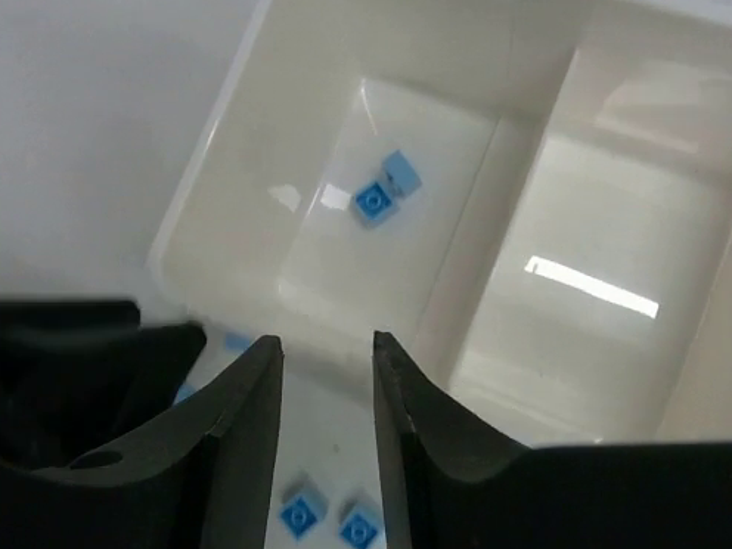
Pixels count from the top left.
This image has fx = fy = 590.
the spot at (95, 478) or the spot at (331, 142) nearer camera = the spot at (95, 478)
depth at the spot at (669, 257) = 24.7 centimeters
the spot at (670, 117) depth value = 21.9 centimeters
camera-to-spot at (47, 273) distance = 29.7 centimeters
the spot at (715, 444) z-depth = 3.5 centimeters
the spot at (403, 434) camera distance = 8.4 centimeters
